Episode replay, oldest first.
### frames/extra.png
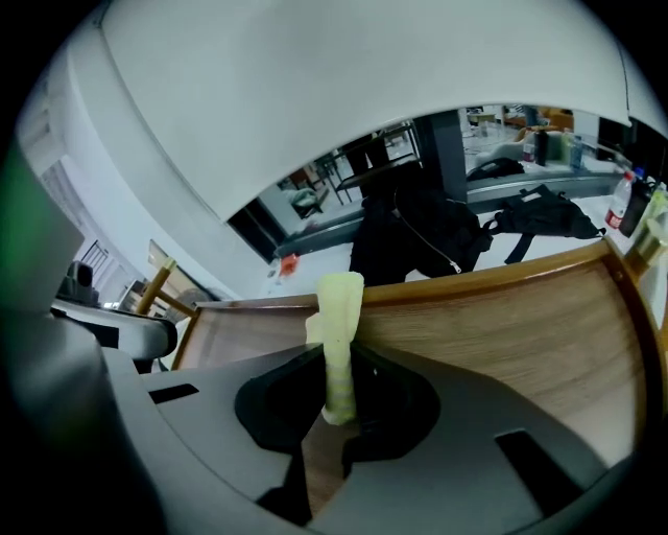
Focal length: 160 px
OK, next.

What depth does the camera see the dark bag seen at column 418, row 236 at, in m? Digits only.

0.411

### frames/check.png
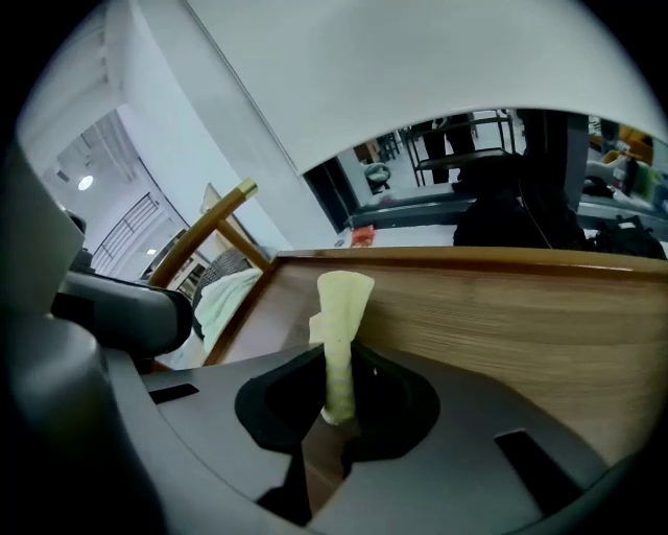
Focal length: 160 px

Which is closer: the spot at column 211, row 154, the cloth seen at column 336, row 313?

cloth seen at column 336, row 313

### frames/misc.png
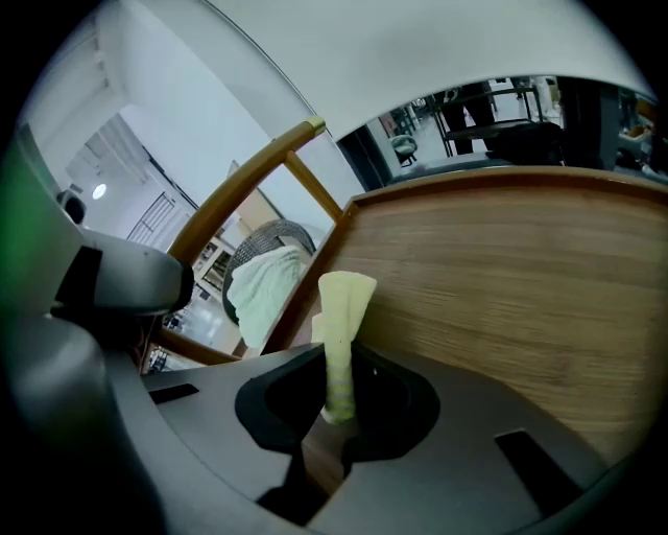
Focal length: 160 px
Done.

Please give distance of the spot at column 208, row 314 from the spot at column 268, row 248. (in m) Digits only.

2.272

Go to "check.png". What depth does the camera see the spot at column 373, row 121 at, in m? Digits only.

0.320

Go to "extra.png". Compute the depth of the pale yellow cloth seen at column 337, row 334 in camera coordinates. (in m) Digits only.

0.093

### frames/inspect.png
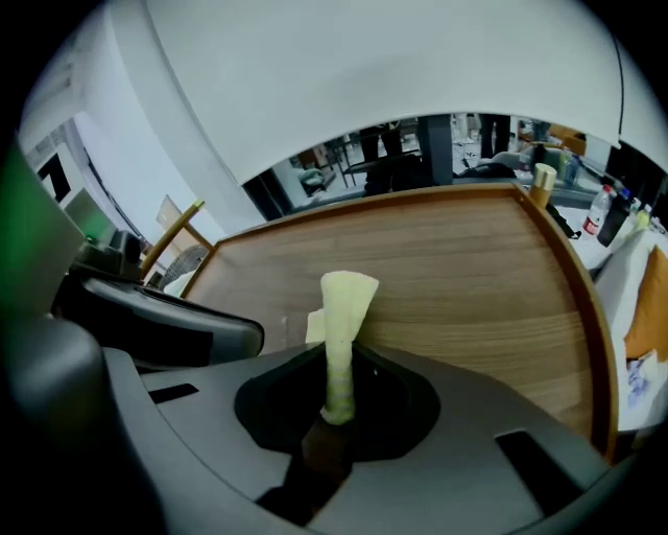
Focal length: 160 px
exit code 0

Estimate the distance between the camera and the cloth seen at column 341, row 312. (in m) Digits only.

0.099

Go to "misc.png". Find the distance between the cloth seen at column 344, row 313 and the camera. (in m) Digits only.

0.098

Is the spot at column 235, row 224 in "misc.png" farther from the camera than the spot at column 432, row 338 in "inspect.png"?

yes

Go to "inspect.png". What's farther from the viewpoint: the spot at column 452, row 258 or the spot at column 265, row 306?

spot at column 265, row 306

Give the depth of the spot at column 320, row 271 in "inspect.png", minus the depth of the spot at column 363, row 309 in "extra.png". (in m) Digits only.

0.050

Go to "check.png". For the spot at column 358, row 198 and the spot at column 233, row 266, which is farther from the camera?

spot at column 358, row 198

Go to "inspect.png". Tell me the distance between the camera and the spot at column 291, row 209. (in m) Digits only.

1.043

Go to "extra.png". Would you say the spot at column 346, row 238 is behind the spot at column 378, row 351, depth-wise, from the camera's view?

yes

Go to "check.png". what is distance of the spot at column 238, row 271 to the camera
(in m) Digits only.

0.752

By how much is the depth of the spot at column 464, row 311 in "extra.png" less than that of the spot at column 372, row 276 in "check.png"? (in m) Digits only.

0.057

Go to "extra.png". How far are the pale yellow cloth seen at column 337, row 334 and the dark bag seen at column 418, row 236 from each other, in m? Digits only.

0.407

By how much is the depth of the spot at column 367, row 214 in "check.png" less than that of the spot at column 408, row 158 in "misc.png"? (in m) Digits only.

0.299

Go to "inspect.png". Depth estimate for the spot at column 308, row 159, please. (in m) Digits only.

2.917

